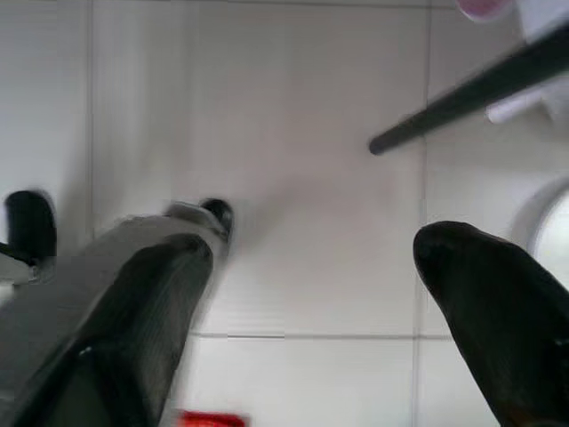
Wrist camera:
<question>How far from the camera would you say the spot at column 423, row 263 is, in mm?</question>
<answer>98 millimeters</answer>
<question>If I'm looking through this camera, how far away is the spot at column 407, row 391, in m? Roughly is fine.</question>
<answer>0.61 meters</answer>
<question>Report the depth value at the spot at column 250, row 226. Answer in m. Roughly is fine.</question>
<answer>0.58 meters</answer>
